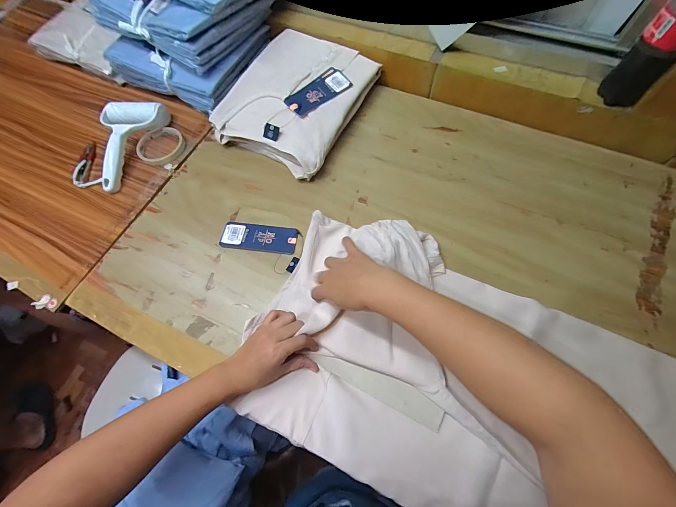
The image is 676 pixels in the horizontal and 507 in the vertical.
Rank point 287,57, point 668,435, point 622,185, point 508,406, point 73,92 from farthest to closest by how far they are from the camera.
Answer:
point 73,92
point 287,57
point 622,185
point 668,435
point 508,406

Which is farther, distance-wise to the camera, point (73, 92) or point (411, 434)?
point (73, 92)

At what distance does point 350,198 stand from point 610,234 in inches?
15.63

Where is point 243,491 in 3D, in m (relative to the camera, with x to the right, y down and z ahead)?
(-0.144, 0.365, 0.461)

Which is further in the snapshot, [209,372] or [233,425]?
[233,425]

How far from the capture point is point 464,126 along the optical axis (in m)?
0.543

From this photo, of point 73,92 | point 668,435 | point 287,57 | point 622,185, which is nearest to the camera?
point 668,435

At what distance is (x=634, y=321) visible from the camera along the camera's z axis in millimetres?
399

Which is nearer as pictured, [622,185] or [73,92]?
[622,185]

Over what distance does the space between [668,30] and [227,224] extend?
0.637 metres

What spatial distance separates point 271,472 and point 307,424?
0.924 meters

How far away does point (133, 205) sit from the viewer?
525 mm

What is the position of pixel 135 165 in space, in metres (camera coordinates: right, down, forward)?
(-0.383, -0.166, 0.568)

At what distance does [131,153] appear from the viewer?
0.571m

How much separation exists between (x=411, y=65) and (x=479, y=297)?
435mm

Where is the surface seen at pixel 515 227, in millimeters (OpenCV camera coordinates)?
(269, -39, 456)

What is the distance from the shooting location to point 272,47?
57.0cm

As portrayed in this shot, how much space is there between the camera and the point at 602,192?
48.2 centimetres

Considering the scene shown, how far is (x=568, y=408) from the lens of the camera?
0.656 feet

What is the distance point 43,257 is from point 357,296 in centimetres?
55.1

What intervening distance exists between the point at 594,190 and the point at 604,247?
10.4cm

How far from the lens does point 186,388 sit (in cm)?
33.7

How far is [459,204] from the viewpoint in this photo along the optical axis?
47.9 cm
